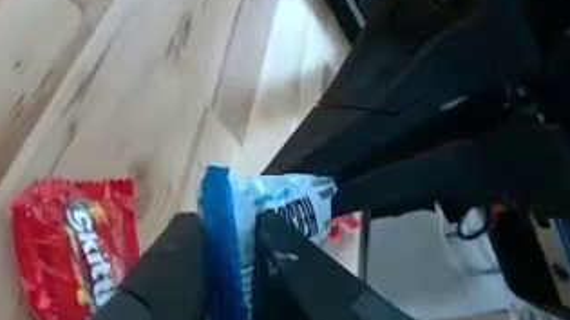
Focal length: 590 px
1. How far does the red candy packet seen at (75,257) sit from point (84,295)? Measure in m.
About 0.015 m.
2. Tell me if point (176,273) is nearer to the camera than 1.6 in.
No.
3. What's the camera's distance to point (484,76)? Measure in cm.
About 16.2 cm.
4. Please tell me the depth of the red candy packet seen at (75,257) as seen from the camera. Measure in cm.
About 22.1 cm.
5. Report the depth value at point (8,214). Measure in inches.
About 8.2 in.
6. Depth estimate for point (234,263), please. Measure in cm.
About 9.4 cm.
